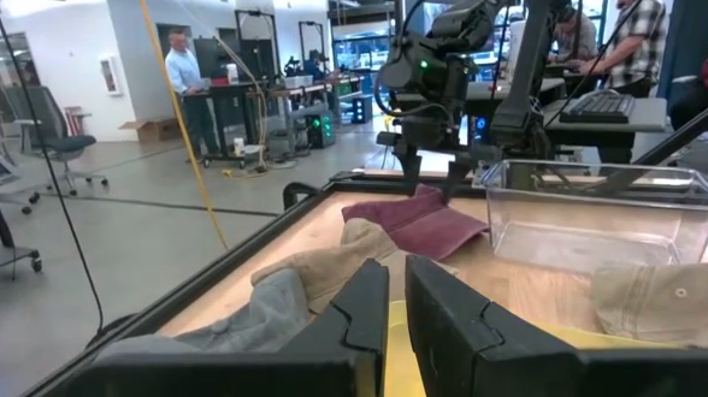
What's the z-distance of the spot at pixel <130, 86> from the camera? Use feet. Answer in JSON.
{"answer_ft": 17.7}

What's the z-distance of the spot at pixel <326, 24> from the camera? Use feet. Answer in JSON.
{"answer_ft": 17.8}

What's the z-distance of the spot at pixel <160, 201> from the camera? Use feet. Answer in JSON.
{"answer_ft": 11.9}

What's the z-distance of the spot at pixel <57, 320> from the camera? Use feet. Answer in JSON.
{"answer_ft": 6.3}

